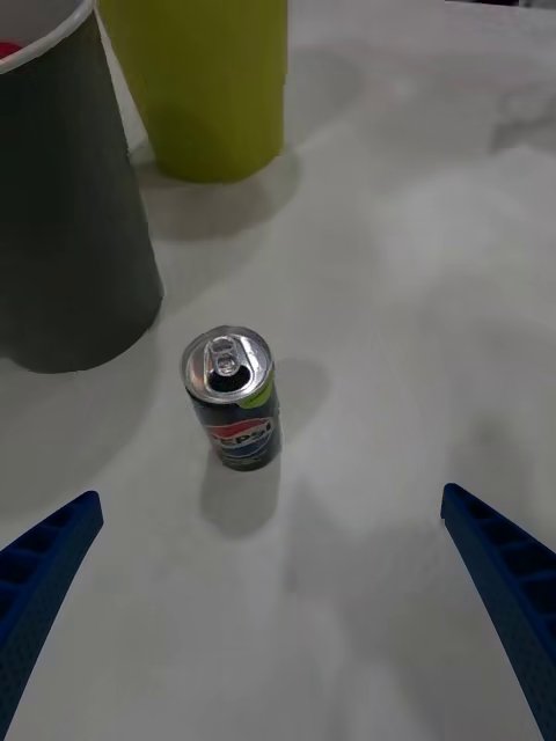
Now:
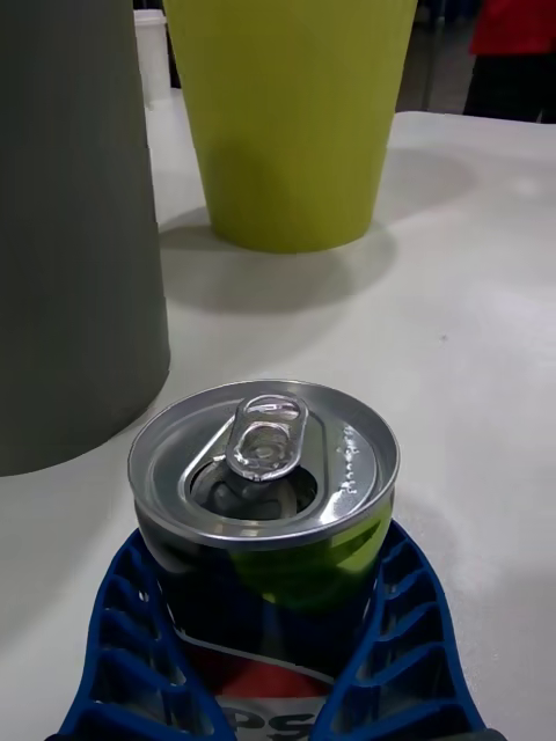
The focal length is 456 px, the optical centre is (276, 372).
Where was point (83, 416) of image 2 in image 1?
[121, 331]
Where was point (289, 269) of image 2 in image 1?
[223, 198]
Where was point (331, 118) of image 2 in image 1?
[237, 83]
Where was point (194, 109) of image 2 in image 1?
[128, 79]
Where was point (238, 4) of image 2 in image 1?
[154, 13]
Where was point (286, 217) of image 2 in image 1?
[215, 157]
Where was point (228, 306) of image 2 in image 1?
[186, 237]
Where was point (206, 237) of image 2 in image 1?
[154, 175]
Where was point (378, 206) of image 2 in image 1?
[286, 124]
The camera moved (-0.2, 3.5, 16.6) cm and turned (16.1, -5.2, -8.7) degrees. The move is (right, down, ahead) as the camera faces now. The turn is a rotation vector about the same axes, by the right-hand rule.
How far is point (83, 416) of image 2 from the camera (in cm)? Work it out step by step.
Same point in image 1: (121, 331)
Lens distortion: small
With the camera's turn undone = (121, 331) rotated by (-16.1, 5.2, 8.7) degrees = (163, 440)
Disparity in x = 163 − 83 = 80 px
Pixels from centre = 163 − 276 = -113 px
Depth = (focal length × move right − pixels from centre × move ahead) / disparity = (456 × (-0.2) − (-113) × 16.6) / 80 = (-91.2 − (-1875.8)) / 80 = 1784.6 / 80 = 22.3 cm
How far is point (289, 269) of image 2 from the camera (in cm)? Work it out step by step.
Same point in image 1: (223, 198)
Lens distortion: small
With the camera's turn undone = (223, 198) rotated by (-16.1, 5.2, 8.7) degrees = (282, 331)
Disparity in y = 331 − 269 = 62 px
Pixels from centre = 331 − 372 = -41 px
Depth = (focal length × move down − pixels from centre × move ahead) / disparity = (456 × 3.5 − (-41) × 16.6) / 62 = (1596 − (-680.6)) / 62 = 2276.6 / 62 = 36.7 cm
